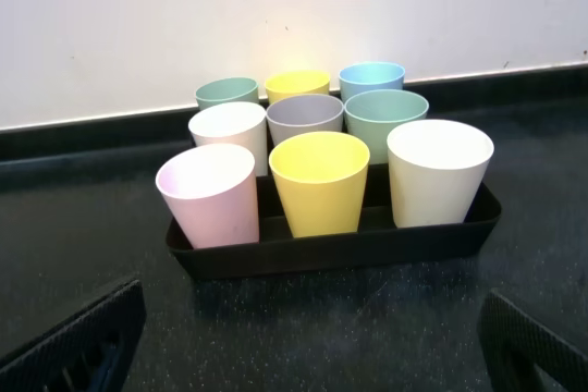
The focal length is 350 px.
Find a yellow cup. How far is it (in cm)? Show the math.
Pixel: (318, 159)
Edges: (317, 132), (327, 233)
Size in the image = √((327 - 317)² + (233 - 132)²) = 101 px
True size ≈ 8.5 cm
Depth = focal length · true size / size in the image = 350 · 8.5 / 101 = 29.5 cm
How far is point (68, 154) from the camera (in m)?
0.51
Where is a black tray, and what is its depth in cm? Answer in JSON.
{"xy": [383, 244], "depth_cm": 26.9}
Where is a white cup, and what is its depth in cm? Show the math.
Pixel: (439, 148)
Edges: (438, 120), (445, 223)
Size in the image = √((445 - 438)² + (223 - 120)²) = 103 px
True size ≈ 8.4 cm
Depth = focal length · true size / size in the image = 350 · 8.4 / 103 = 28.5 cm
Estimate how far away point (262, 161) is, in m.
0.36
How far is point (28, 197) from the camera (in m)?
0.43
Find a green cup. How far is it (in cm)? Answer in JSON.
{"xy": [379, 109], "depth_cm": 37.2}
